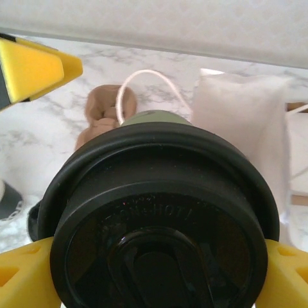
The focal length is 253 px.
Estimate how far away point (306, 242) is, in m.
0.471
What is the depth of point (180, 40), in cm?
69.2
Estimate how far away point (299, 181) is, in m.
0.488
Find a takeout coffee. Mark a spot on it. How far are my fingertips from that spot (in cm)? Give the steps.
Where the fingertips would meet: at (157, 253), depth ~ 9.3 cm
Takeout coffee: at (156, 212), depth ~ 7.2 cm
Ahead = object depth - fingertip depth = 7.2 - 9.3 = -2.1 cm
Right of the fingertips ~ 0.0 cm
Down from the fingertips ~ -2.0 cm
Total distance = sqrt(ahead**2 + right**2 + down**2) = sqrt((-2.1)**2 + 0.0**2 + (-2.0)**2) = 2.9 cm
